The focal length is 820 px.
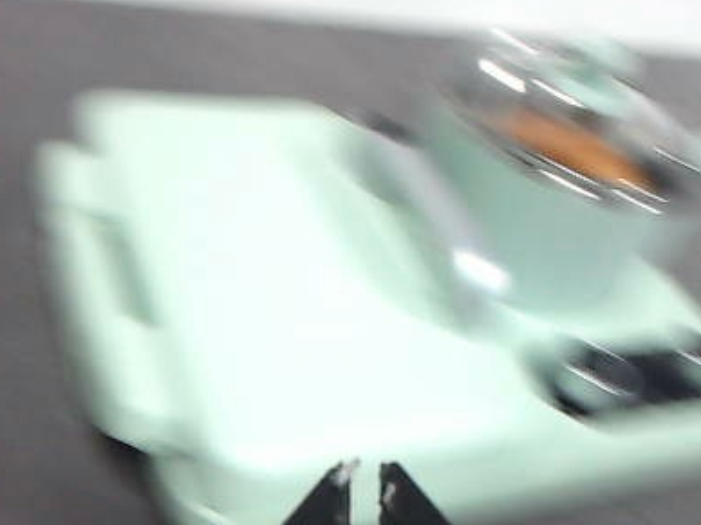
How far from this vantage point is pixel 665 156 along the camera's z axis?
0.477 metres

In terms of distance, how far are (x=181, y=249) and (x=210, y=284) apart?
2.5 centimetres

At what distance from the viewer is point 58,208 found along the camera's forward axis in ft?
1.354

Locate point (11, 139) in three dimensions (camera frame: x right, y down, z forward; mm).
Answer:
(-226, -82, 559)

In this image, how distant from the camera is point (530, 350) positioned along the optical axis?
443mm

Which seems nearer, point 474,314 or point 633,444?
point 474,314

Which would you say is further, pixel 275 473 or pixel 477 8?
pixel 477 8

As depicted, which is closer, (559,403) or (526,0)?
(559,403)

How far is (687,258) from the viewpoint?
26.62 inches

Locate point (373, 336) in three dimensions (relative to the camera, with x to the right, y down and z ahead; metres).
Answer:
(0.010, 0.034, 0.371)

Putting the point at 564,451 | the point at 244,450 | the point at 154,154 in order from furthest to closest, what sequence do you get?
1. the point at 154,154
2. the point at 564,451
3. the point at 244,450

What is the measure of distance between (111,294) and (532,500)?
0.224m

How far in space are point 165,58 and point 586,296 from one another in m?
0.411

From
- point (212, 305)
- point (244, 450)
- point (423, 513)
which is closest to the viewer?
point (423, 513)

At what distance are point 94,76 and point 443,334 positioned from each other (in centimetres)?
39.5

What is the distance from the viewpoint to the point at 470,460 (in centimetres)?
35.3

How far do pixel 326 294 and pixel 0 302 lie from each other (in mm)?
188

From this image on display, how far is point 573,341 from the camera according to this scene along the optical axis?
45.2 centimetres

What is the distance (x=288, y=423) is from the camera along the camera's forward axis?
322 millimetres

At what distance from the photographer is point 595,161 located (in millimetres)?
459

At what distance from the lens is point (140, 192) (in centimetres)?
40.8

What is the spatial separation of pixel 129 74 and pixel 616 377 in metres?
0.443

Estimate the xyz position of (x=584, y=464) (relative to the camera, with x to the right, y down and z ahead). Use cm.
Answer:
(11.3, 9.8, 39.1)
